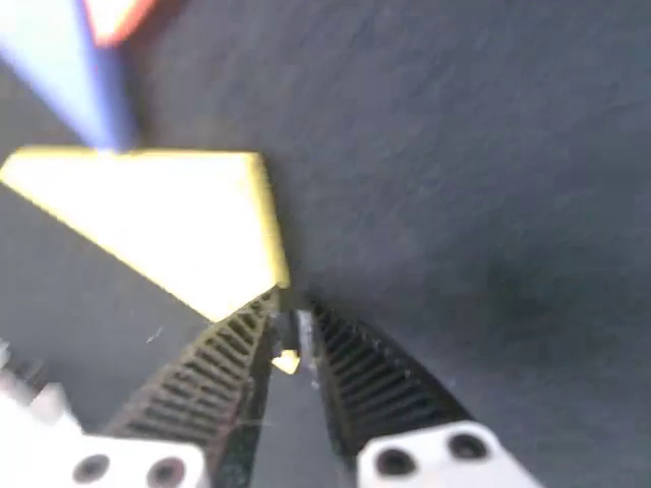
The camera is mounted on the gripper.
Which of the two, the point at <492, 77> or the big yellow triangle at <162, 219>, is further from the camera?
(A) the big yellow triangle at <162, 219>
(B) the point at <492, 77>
A
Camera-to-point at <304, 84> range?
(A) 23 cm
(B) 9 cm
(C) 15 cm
B
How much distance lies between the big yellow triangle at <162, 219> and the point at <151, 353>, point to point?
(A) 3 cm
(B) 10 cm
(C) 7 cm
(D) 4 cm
C
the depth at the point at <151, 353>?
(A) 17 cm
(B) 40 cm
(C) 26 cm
A
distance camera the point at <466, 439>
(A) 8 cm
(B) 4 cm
A
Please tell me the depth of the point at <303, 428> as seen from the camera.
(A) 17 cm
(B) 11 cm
A
